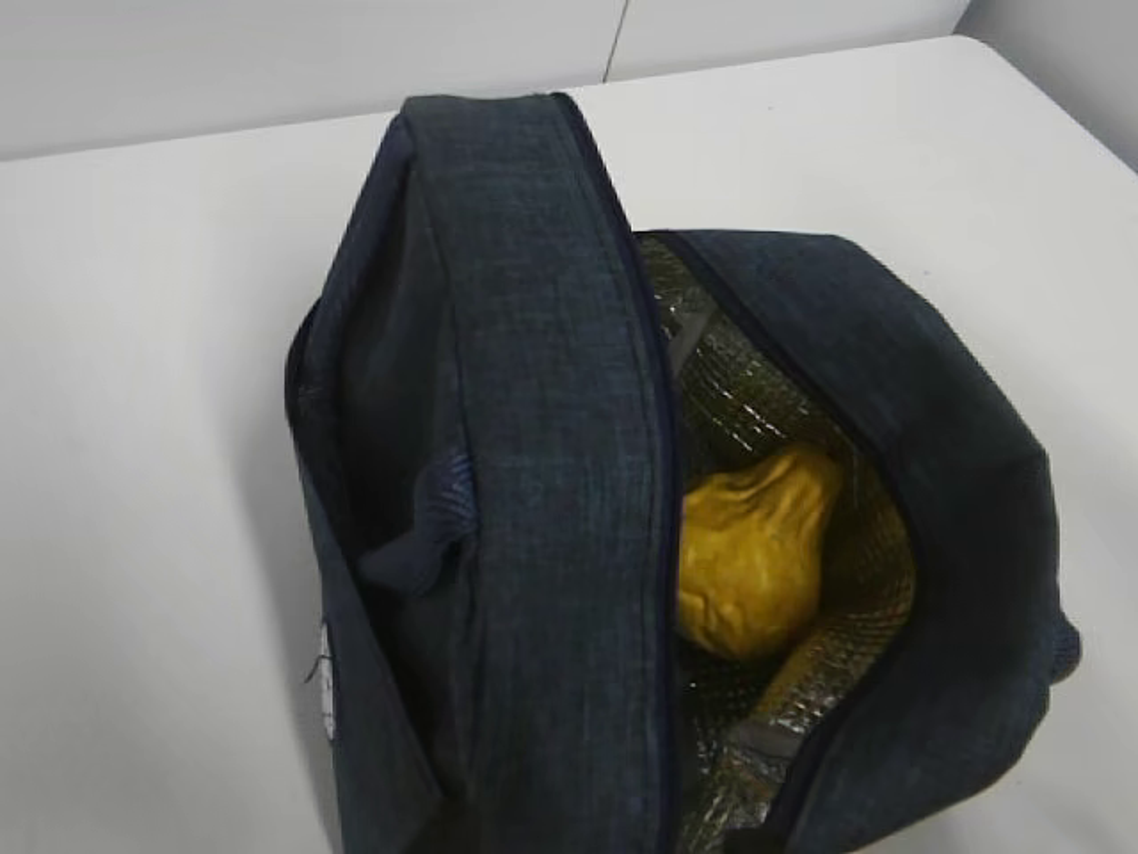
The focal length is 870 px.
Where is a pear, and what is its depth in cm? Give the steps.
Position in the image: (754, 548)
Endpoints: (728, 657), (772, 456)
Apparent size = √((772 - 728)² + (657 - 456)²) = 206 px
True size ≈ 8.1 cm
Depth = focal length × true size / apparent size = 870 × 8.1 / 206 = 34.2 cm
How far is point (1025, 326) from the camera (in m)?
0.511
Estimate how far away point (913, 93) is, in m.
0.622
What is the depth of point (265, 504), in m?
0.360
